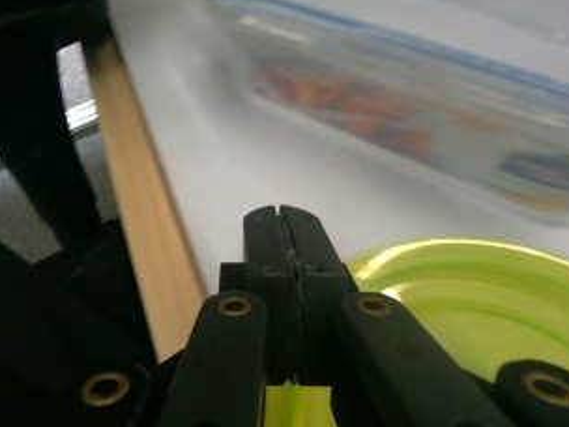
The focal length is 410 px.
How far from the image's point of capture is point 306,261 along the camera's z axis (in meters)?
0.087

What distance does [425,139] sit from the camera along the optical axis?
0.180 meters

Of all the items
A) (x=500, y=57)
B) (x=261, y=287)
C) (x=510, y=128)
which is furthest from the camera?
(x=500, y=57)

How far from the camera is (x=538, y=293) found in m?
0.148

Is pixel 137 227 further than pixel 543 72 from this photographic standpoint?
No

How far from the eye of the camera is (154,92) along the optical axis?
0.801 ft

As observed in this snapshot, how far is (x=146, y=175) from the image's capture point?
214 mm

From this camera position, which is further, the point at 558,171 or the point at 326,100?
the point at 326,100

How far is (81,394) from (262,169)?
0.165 metres

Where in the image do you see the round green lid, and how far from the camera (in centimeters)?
(502, 321), 15.6 centimeters

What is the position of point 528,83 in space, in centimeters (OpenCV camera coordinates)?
(7.5, -4.0, 13.4)

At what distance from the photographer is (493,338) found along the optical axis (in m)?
0.152

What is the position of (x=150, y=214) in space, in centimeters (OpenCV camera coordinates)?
(-6.8, 0.0, 20.2)

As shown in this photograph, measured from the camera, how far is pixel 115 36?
27.6 cm

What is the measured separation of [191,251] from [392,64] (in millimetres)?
116

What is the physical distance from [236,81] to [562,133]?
16.5 centimetres

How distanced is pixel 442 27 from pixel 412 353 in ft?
0.797

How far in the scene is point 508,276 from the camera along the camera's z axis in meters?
0.153
